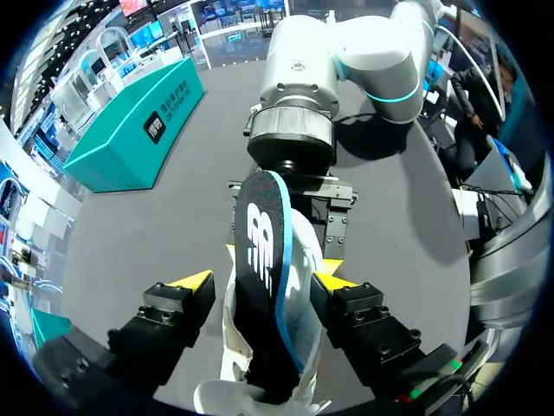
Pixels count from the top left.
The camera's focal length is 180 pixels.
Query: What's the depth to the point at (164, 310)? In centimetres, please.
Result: 6.6 cm
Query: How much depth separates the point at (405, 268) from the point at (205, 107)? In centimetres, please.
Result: 22.6 cm
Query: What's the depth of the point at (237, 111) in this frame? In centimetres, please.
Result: 38.9 cm
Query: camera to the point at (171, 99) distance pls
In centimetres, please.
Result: 32.6 cm
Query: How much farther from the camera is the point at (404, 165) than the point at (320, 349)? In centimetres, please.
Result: 10.5 cm
